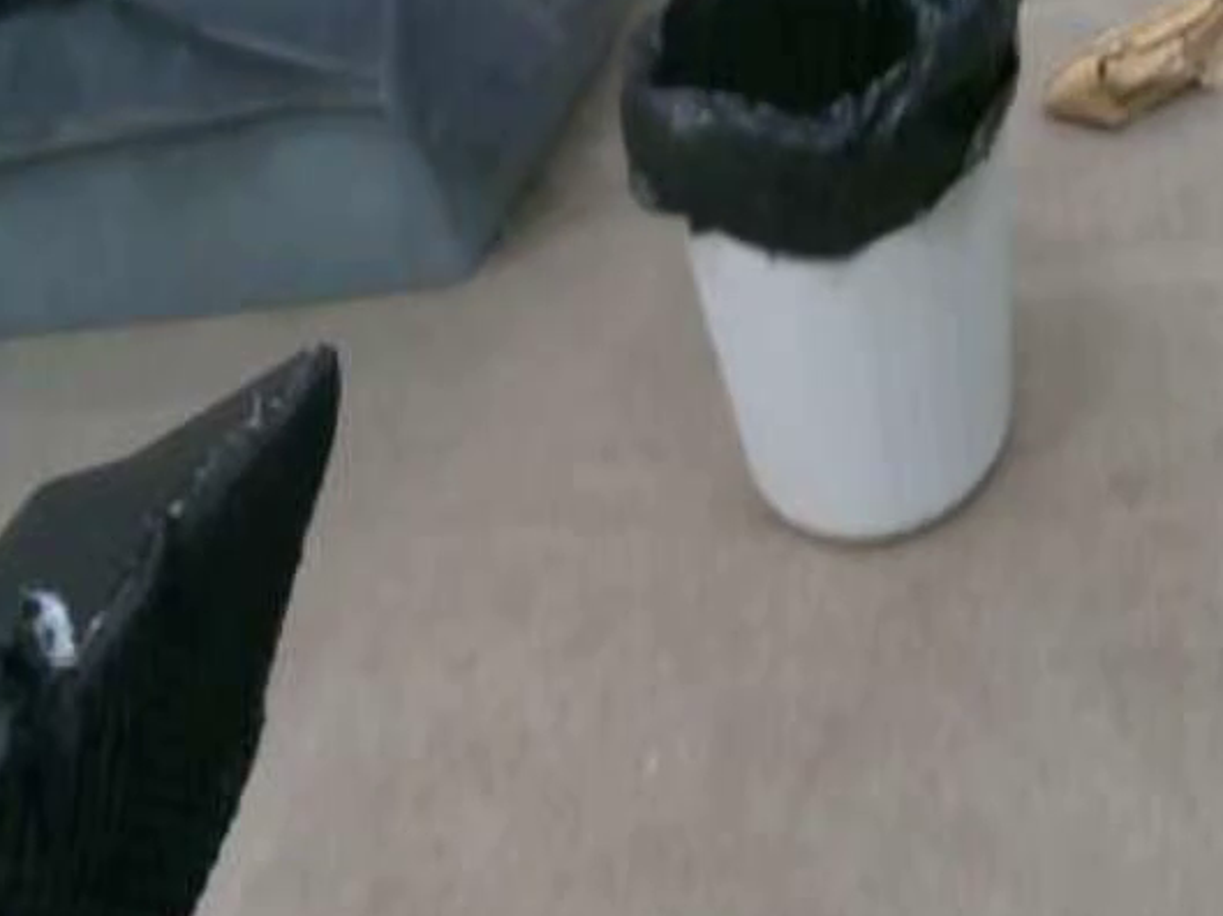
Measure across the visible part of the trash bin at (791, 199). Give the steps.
Physical size ≈ 22.5 cm
Endpoints: (640, 195), (1012, 207)
Size in pixels = √((1012 − 640)² + (207 − 195)²) = 372 px
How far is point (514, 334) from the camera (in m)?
1.061
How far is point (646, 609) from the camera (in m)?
0.777
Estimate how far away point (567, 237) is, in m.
1.156
